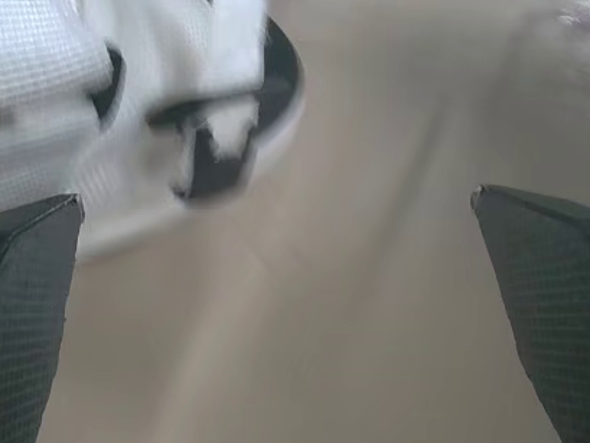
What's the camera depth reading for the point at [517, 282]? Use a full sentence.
The distance from the camera to the point at [517, 282] comes out to 9.3 centimetres.
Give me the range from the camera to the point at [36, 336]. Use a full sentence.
The camera sees the point at [36, 336] at a depth of 7.4 centimetres.
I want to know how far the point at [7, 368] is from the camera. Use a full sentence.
From where the picture was taken, the point at [7, 368] is about 6.6 centimetres away.
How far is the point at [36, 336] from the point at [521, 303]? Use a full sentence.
The direct distance between the point at [36, 336] and the point at [521, 303] works out to 7.1 centimetres.
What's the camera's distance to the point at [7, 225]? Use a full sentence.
The range from the camera to the point at [7, 225] is 7.3 centimetres.
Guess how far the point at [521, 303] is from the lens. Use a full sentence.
The range from the camera to the point at [521, 303] is 9.2 centimetres.
